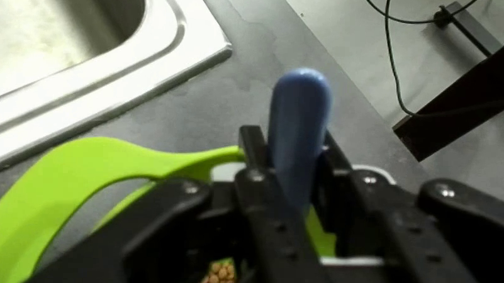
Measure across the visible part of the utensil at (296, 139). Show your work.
Actual size ≈ 1.9 cm
Edges: (267, 136), (324, 142)
Apparent size = √((324 - 267)² + (142 - 136)²) = 57 px
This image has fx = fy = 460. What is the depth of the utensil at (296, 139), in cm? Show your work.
Distance from the camera = focal length × actual size / apparent size = 460 × 1.9 / 57 = 15.3 cm
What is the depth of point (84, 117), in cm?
28.8
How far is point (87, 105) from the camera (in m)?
0.292
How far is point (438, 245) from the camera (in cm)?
9.3
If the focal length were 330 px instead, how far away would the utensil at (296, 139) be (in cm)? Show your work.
Distance from the camera = focal length × actual size / apparent size = 330 × 1.9 / 57 = 11.0 cm
